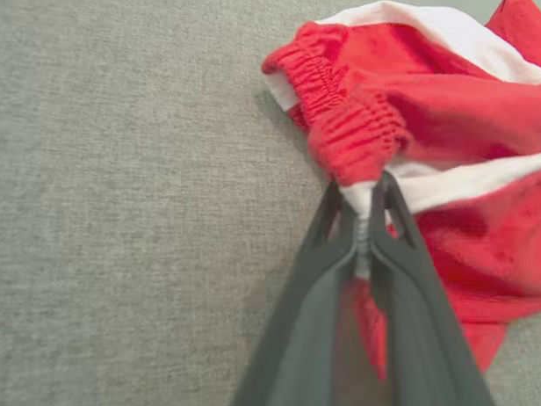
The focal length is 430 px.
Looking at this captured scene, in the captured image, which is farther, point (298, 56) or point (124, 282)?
point (298, 56)

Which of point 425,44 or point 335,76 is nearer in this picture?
point 335,76

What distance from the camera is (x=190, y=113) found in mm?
181

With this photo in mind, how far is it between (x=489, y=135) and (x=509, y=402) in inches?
3.80

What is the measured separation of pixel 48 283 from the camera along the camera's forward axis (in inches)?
5.19

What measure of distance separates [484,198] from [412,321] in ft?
0.250

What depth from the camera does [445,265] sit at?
136 millimetres

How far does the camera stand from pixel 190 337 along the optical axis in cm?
13.3

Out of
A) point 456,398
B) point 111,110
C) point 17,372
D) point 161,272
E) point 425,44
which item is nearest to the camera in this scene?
point 456,398

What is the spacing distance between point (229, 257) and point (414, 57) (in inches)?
5.78

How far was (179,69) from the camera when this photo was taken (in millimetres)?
194

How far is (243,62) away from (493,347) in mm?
165

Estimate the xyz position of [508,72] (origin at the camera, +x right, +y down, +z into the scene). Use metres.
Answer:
(0.124, -0.068, 0.200)

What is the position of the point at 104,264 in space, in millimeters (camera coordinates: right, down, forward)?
(-48, 17, 138)

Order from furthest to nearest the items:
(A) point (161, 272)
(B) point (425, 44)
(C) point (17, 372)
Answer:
(B) point (425, 44) → (A) point (161, 272) → (C) point (17, 372)

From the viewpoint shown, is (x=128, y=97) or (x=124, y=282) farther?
(x=128, y=97)

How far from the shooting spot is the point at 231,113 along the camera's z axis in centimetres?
18.7

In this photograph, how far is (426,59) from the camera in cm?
21.4

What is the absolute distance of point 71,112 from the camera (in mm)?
166

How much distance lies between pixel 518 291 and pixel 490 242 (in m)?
0.027

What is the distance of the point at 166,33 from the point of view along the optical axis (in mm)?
207

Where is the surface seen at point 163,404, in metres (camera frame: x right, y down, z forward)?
(-0.027, 0.052, 0.123)
